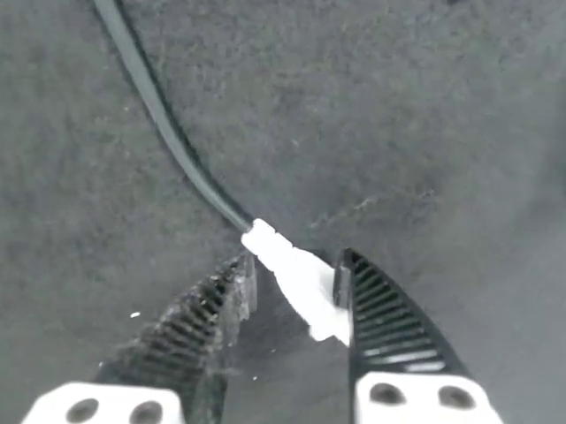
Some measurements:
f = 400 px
Operator: From the viewpoint of this shot, is the spot at (341, 364) under 5 inches away? Answer yes or no.
Robot: No
Operator: Now determine: the spot at (15, 60) or the spot at (411, 146), which is farther from the camera?
Robot: The spot at (411, 146)
Operator: How far off is the spot at (30, 140) from whoever took this picture? A rough figure will do. Write numbers in words.
Robot: Four inches
Operator: how far is it the spot at (341, 364) to the spot at (15, 60)
A rough figure will do. Write numbers in words.
Robot: Six inches
Operator: What's the depth to the spot at (194, 123)? A rough figure will do. Write numbers in words.
Robot: Four inches
Operator: Range to the spot at (138, 71)? A rough figure will do. Write numbers in words.
Robot: Four inches
Operator: Work out how far the spot at (393, 71) is from the camera's viewpoint. A rough figure will do. Write numbers in words.
Robot: Four inches
Operator: Compute the norm of the vector from the spot at (393, 71) to the spot at (411, 146). A rough figure will do. Write numbers in words.
Robot: One inch
